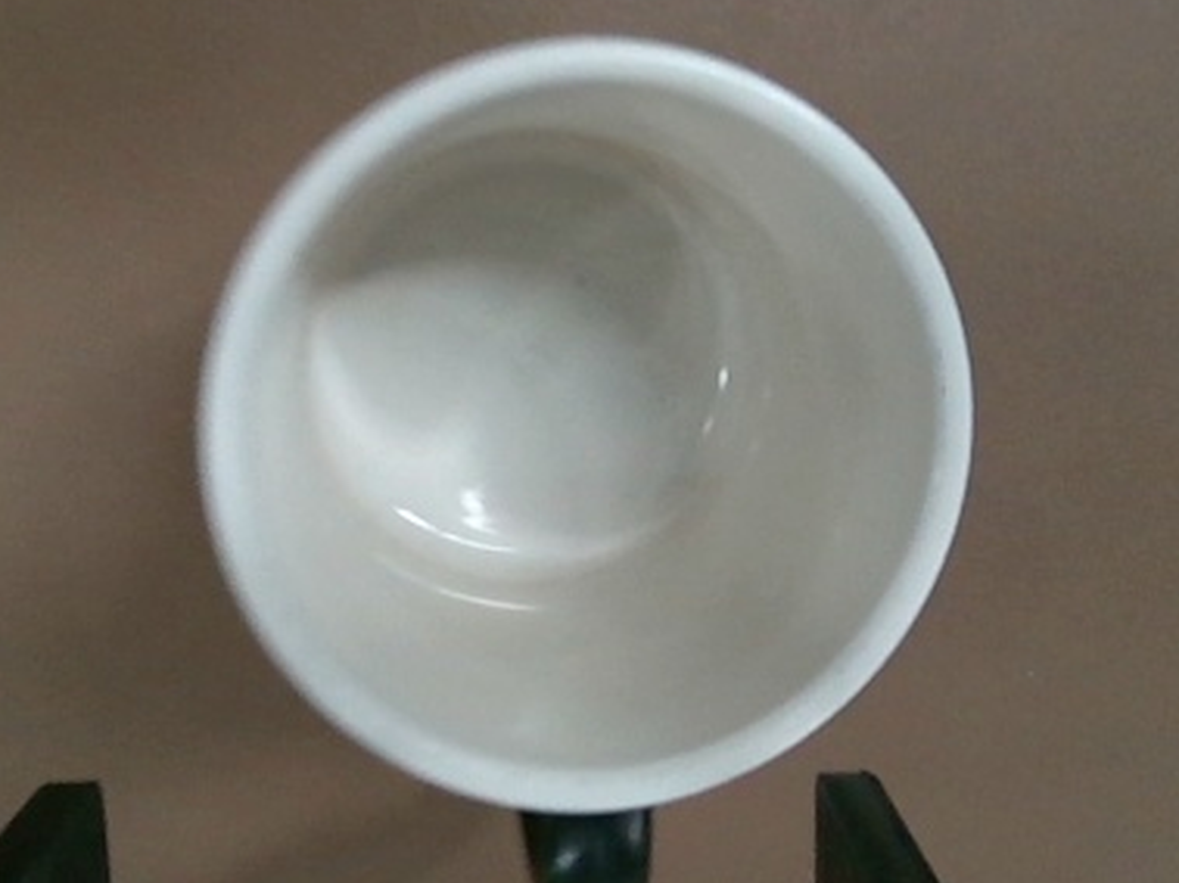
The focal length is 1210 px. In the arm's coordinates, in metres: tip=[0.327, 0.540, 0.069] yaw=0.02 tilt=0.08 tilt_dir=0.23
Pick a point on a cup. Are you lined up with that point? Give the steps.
Cup: pixel (586, 408)
Where the gripper would land: (453, 627)
Error right in the image ≈ 0.024 m
Error up in the image ≈ 0.045 m
Image right, in the arm's axes = (cos(yaw), sin(yaw)) = (cos(0.02), sin(0.02)) = (1.000, 0.020)
Image up, in the arm's axes = (-sin(yaw), cos(yaw)) = (-0.020, 1.000)
Move = error right · image right + error up · image up = 0.024 · (1.000, 0.020) + 0.045 · (-0.020, 1.000) = (0.023, 0.045) m
New position = tip + move = (0.327, 0.540) + (0.023, 0.045) = (0.350, 0.585) m
Length of the move = √(0.023² + 0.045²) = 0.051 m
Lined up (within 0.02 m)? 0.051 ≥ 0.02, so no
